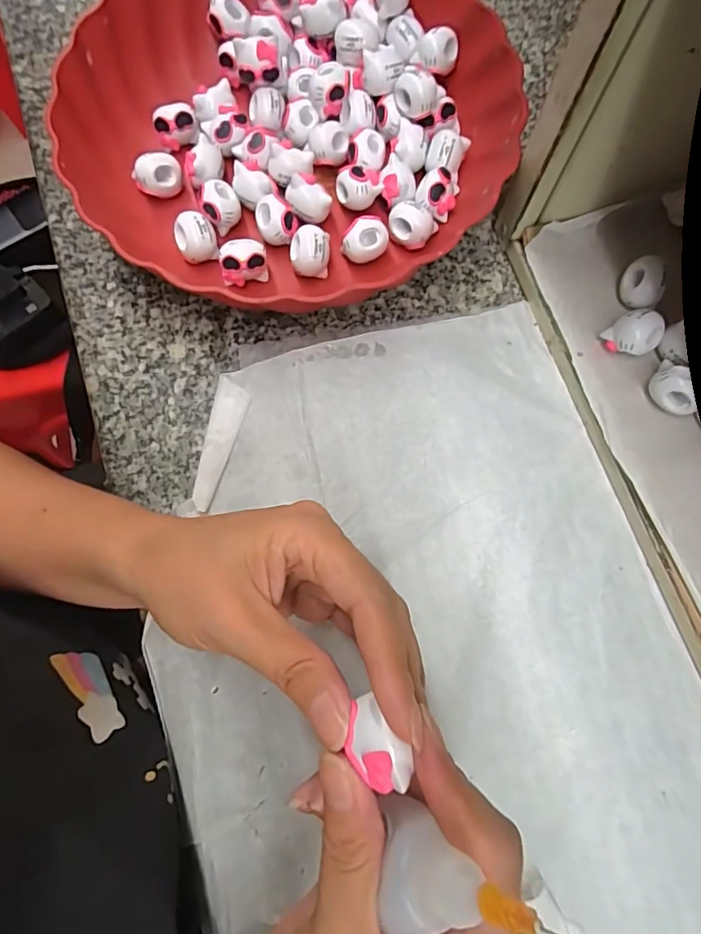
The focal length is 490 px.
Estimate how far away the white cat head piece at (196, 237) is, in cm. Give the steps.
Edges: (195, 210), (195, 264)
Real span ≈ 3.0 cm
Span in the image = 264 - 210 = 54 px
Distance = focal length * real span / span in the image = 490 * 3.0 / 54 = 27.2 cm
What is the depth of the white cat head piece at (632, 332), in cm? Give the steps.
Edges: (600, 333), (664, 333)
Real span ≈ 3.2 cm
Span in the image = 664 - 600 = 64 px
Distance = focal length * real span / span in the image = 490 * 3.2 / 64 = 24.5 cm
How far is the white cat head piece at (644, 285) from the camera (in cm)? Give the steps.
Edges: (643, 256), (643, 309)
Real span ≈ 2.7 cm
Span in the image = 309 - 256 = 53 px
Distance = focal length * real span / span in the image = 490 * 2.7 / 53 = 25.0 cm
